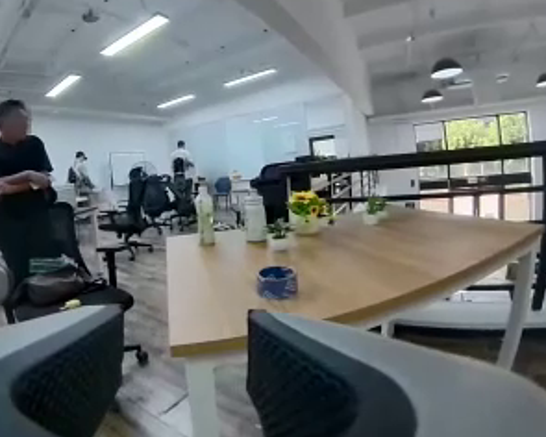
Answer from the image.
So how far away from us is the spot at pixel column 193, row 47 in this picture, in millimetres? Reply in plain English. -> Relative to the camera, the spot at pixel column 193, row 47 sits at a depth of 4672 mm.
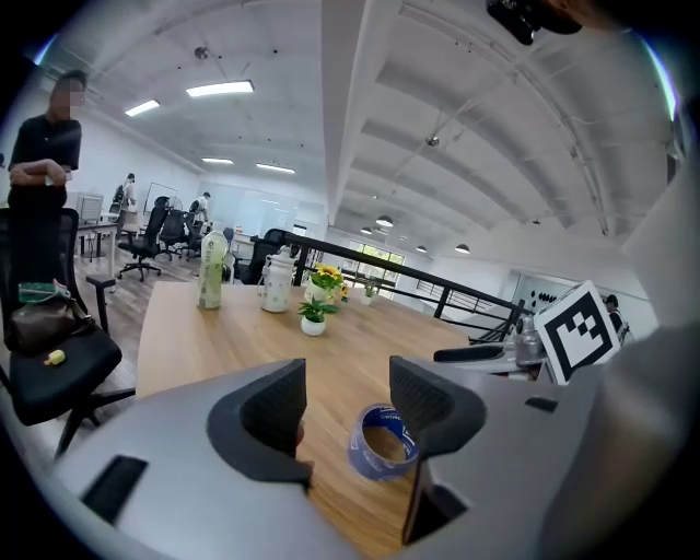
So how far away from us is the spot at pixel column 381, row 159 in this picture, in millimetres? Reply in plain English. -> Relative to the camera, the spot at pixel column 381, row 159 sits at a depth of 3549 mm.
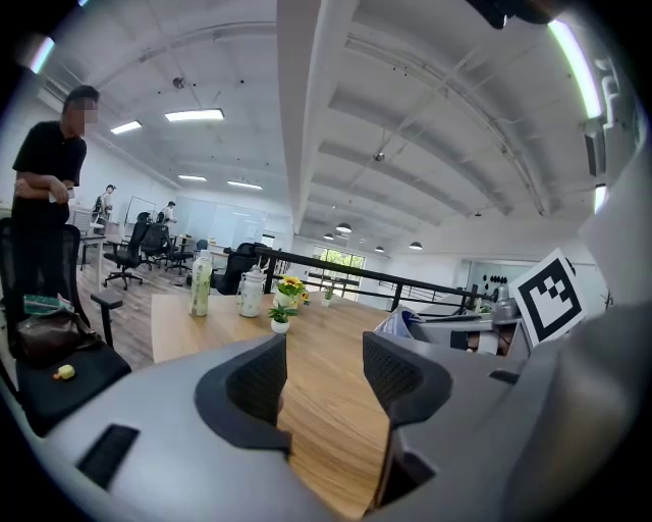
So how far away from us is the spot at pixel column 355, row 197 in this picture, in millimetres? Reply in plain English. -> Relative to the camera, the spot at pixel column 355, row 197 sits at a depth of 4944 mm.
